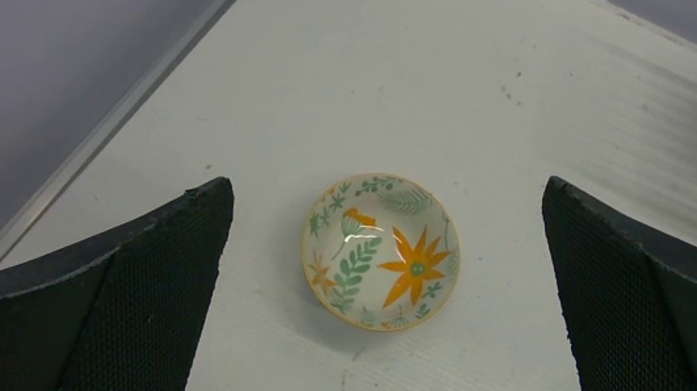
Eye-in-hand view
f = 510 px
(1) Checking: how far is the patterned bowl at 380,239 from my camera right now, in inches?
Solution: Approximately 17.0 inches.
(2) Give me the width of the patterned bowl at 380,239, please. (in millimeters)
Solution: Approximately 118 millimeters.
